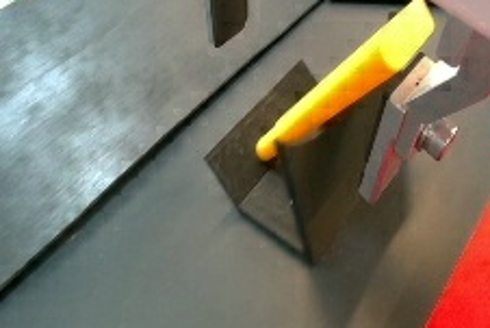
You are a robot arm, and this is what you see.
**The length of the slim yellow-orange bar at pixel (393, 46) is what?
1: 0.07 m
2: 0.15 m
3: 0.22 m
4: 0.10 m**
2

**Camera-to-slim yellow-orange bar at pixel (393, 46) range?
1: 0.06 m
2: 0.15 m
3: 0.24 m
4: 0.10 m**
2

